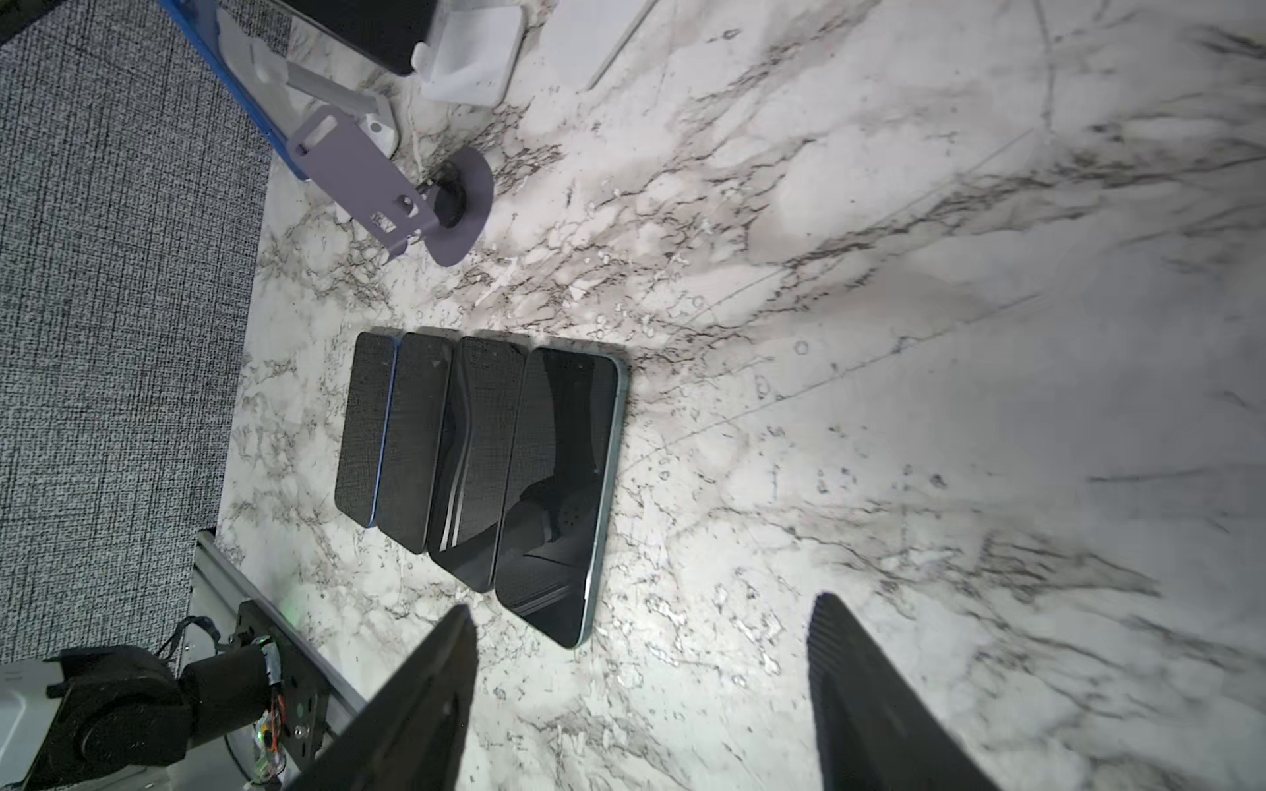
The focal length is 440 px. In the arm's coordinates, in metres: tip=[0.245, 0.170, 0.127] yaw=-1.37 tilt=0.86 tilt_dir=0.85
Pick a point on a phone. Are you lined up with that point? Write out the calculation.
Phone: at (560, 482)
Spot straight below the gripper: (765, 549)
Offset right in the image ≈ -0.109 m
Offset up in the image ≈ 0.024 m
Image right, in the arm's axes = (cos(yaw), sin(yaw)) = (cos(-1.37), sin(-1.37)) = (0.199, -0.980)
Image up, in the arm's axes = (-sin(yaw), cos(yaw)) = (0.980, 0.199)
Move = offset right × image right + offset up × image up = -0.109 × (0.199, -0.980) + 0.024 × (0.980, 0.199) = (0.002, 0.112) m
New position = tip + move = (0.245, 0.170) + (0.002, 0.112) = (0.247, 0.282) m
Distance to move = √(0.002² + 0.112²) = 0.112 m
Lined up (within 0.02 m)? 0.112 ≥ 0.02, so no
